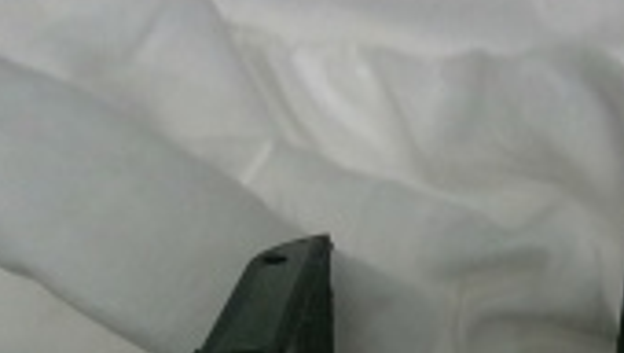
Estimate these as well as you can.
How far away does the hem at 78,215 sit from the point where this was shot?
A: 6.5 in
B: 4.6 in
A
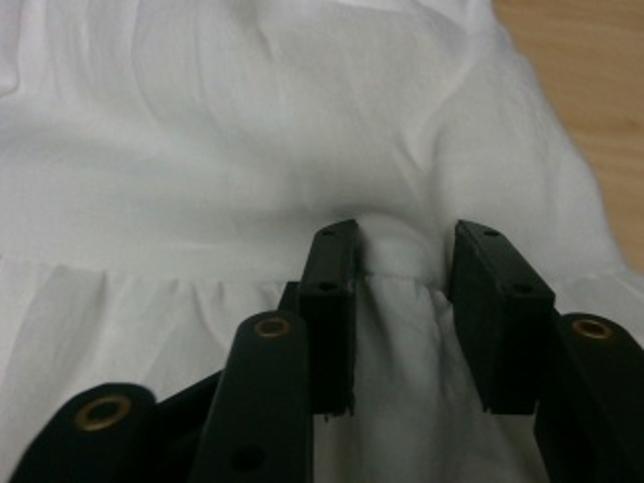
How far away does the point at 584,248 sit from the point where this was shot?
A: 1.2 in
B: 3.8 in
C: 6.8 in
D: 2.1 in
B
